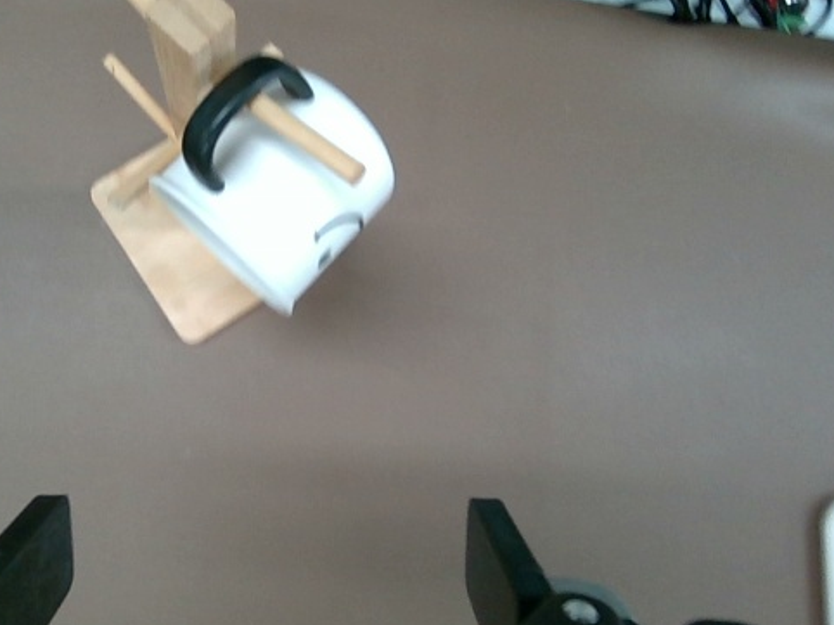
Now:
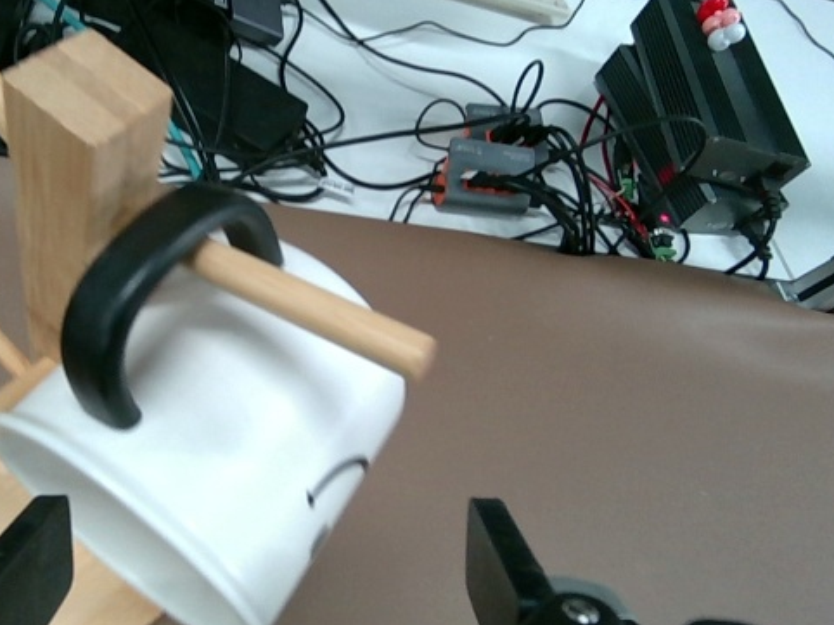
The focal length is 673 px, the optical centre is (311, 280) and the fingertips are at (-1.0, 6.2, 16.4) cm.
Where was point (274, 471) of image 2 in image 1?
[294, 221]
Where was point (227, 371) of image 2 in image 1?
[272, 163]
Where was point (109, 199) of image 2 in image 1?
[205, 71]
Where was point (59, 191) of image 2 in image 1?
[178, 66]
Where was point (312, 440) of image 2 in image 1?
[320, 204]
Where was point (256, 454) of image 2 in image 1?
[285, 212]
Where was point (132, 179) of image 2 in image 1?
[217, 58]
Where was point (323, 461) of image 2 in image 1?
[327, 217]
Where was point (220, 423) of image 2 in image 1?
[266, 191]
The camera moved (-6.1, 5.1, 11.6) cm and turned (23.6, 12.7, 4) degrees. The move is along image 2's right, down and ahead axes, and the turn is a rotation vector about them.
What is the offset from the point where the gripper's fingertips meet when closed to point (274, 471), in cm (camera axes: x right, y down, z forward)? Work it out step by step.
In image 1: (294, 221)
Lens distortion: small
With the camera's turn undone = (294, 221) rotated by (-23.6, -12.7, -4) degrees = (140, 517)
Disparity in x = 140 - 274 = -134 px
Pixels from centre = 140 - 311 = -171 px
Depth = (focal length * move right - pixels from centre * move ahead) / disparity = (673 * (-6.1) - (-171) * 11.6) / (-134) = (-4105.3 - (-1983.6)) / (-134) = -2121.7 / (-134) = 15.8 cm
Right of the camera = (x - centre x) * depth / focal length = (274 - 311) * 15.8 / 673 = -0.9 cm
Down from the camera = (y - centre y) * depth / focal length = (471 - 280) * 15.8 / 673 = 4.5 cm
Offset = (right, down, depth) - fingertips = (-0.9, 4.5, 15.8) - (-1.0, 6.2, 16.4) = (0.1, -1.7, -0.6) cm
Between the fingers? maybe
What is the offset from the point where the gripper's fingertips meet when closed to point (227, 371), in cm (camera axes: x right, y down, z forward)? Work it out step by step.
In image 1: (272, 163)
Lens distortion: small
With the camera's turn undone = (272, 163) rotated by (-23.6, -12.7, -4) degrees = (115, 455)
Disparity in x = 115 - 227 = -112 px
Pixels from centre = 115 - 311 = -196 px
Depth = (focal length * move right - pixels from centre * move ahead) / disparity = (673 * (-6.1) - (-196) * 11.6) / (-112) = (-4105.3 - (-2273.6)) / (-112) = -1831.7 / (-112) = 16.4 cm
Right of the camera = (x - centre x) * depth / focal length = (227 - 311) * 16.4 / 673 = -2.0 cm
Down from the camera = (y - centre y) * depth / focal length = (371 - 280) * 16.4 / 673 = 2.2 cm
Offset = (right, down, depth) - fingertips = (-2.0, 2.2, 16.4) - (-1.0, 6.2, 16.4) = (-1.0, -4.0, 0.0) cm
Between the fingers? no
